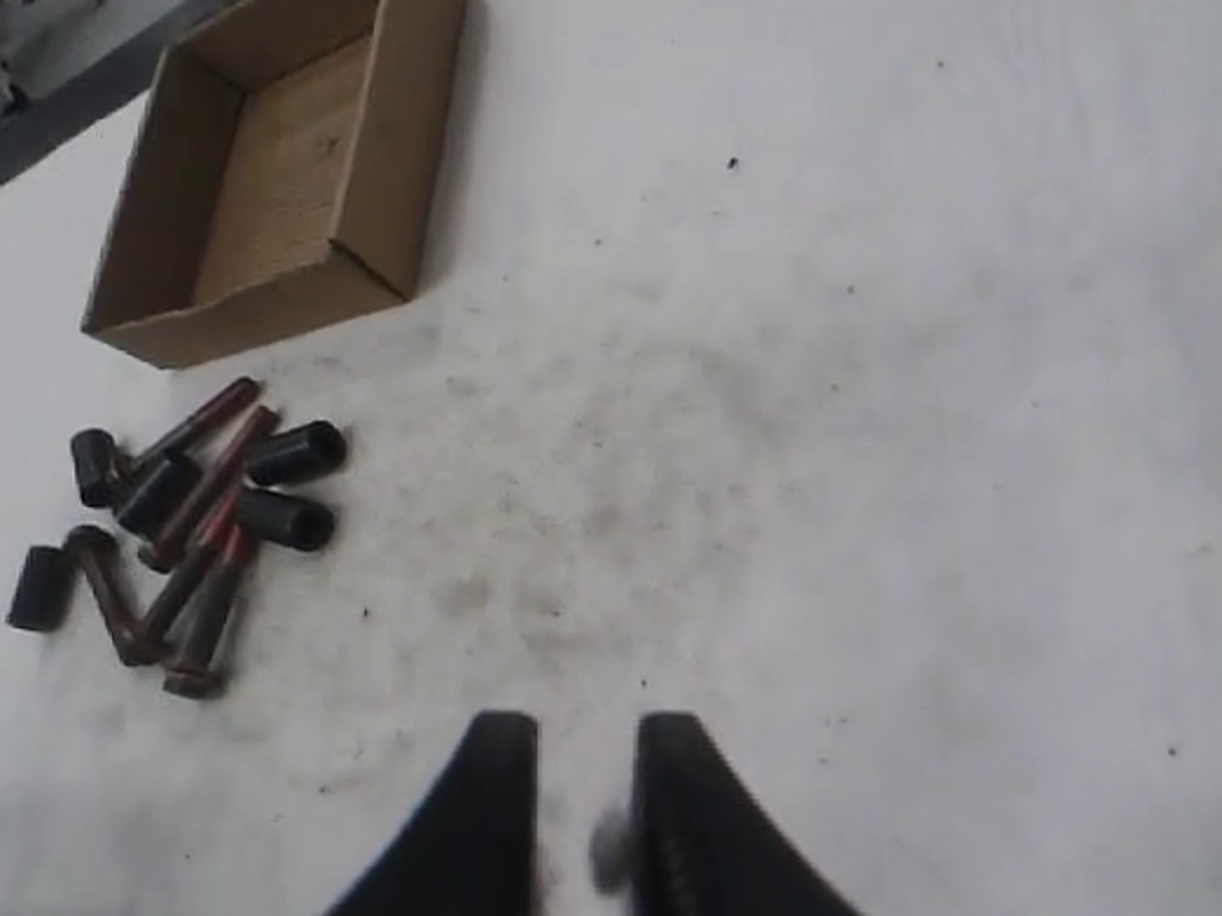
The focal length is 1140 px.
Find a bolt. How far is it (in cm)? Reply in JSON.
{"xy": [164, 552], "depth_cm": 41.0}
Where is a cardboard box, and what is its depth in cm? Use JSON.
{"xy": [269, 220], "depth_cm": 47.0}
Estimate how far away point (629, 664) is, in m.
0.298
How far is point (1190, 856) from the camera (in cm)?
21.4
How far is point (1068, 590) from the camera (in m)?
0.244
